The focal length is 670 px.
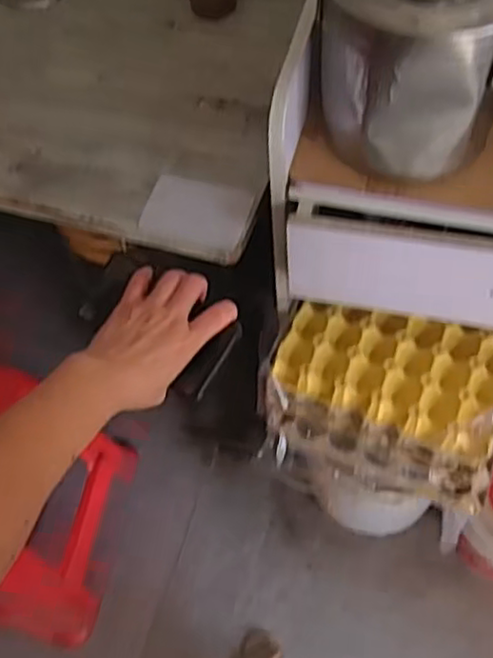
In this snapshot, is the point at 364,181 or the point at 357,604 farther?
the point at 357,604

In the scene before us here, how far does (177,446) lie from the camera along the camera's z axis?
1.433m

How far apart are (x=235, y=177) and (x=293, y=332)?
0.234 meters

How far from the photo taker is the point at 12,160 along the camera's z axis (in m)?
0.893

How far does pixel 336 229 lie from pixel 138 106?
1.262 feet

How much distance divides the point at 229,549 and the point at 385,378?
63.8 centimetres

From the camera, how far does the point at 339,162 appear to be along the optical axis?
747 millimetres

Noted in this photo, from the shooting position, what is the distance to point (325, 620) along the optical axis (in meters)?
1.294

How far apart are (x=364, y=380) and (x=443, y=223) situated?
0.860ft

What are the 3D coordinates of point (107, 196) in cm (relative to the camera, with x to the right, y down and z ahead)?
(-17.9, -17.0, 85.3)

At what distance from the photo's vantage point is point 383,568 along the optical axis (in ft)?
4.248

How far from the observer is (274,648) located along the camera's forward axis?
1245mm

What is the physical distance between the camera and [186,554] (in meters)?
1.356

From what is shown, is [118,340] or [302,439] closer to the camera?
[118,340]

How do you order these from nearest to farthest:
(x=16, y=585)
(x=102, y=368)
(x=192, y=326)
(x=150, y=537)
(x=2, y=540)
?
(x=2, y=540), (x=102, y=368), (x=192, y=326), (x=16, y=585), (x=150, y=537)

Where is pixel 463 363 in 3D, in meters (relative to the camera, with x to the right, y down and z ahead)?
(0.283, 0.044, 0.882)

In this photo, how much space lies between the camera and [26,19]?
106.7 centimetres

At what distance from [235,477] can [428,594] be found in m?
0.425

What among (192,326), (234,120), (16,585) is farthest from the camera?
(16,585)

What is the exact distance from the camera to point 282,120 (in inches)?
26.48

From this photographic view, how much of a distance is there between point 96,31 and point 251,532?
3.179ft

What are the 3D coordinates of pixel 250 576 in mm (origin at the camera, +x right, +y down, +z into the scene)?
(8, 479, 1337)

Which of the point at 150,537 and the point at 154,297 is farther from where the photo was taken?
the point at 150,537
